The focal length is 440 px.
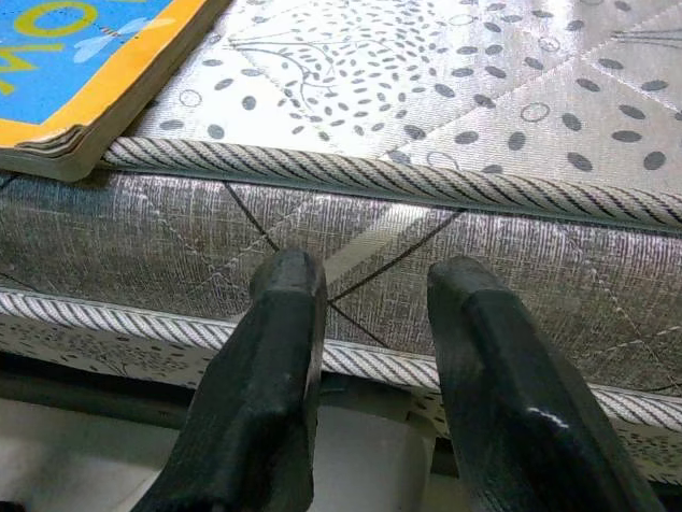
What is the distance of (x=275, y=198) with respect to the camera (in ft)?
0.447

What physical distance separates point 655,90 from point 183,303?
0.182 metres

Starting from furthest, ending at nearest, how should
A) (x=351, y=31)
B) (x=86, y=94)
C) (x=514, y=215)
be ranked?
(x=351, y=31) > (x=86, y=94) > (x=514, y=215)

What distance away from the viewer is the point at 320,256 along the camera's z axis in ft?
0.458

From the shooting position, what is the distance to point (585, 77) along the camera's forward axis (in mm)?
157

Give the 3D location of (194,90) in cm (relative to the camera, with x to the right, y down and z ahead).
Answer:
(-5.5, -6.2, 16.3)

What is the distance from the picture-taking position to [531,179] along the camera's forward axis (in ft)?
0.400

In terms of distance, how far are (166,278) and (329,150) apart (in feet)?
0.233

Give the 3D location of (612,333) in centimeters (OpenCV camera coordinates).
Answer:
(8.2, 2.4, 13.3)

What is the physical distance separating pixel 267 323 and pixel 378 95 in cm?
11.2

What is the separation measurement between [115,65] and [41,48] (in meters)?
0.032

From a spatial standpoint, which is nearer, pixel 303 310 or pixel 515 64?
pixel 303 310

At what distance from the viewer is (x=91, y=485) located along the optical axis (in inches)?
18.35

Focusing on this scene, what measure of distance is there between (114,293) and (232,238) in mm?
56

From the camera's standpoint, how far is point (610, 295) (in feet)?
0.415

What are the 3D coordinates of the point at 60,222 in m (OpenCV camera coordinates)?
(-0.093, -0.011, 0.146)

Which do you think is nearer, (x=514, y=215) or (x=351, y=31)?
(x=514, y=215)

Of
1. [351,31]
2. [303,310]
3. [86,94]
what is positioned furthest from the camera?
[351,31]

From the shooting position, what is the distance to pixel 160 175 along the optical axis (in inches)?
5.57

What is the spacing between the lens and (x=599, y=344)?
0.137 meters

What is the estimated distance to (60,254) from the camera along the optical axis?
15.3 centimetres

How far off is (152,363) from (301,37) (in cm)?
16.6

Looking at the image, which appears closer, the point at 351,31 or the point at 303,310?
the point at 303,310
